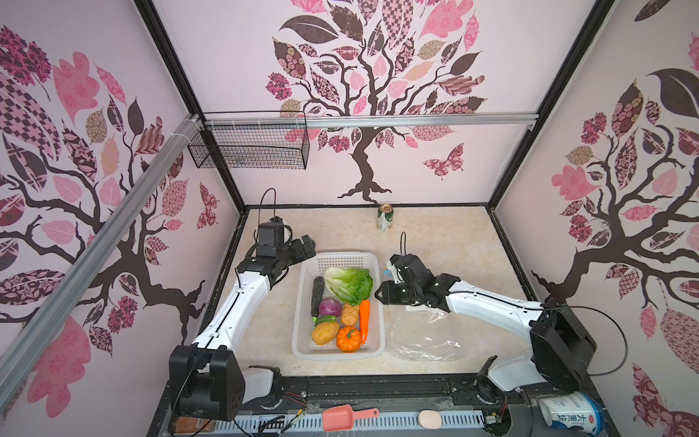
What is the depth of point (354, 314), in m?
0.86
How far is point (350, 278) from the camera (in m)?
0.87
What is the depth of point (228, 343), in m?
0.43
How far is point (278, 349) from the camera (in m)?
0.85
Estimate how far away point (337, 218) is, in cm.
120.6
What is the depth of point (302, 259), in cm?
75.8
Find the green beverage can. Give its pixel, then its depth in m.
(384, 216), 1.068 m
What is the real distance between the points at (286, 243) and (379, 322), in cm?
36.0
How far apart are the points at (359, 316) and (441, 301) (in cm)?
34.3
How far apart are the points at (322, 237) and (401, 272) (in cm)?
52.8
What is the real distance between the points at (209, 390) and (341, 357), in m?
0.48
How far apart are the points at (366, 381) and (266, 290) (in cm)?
45.3
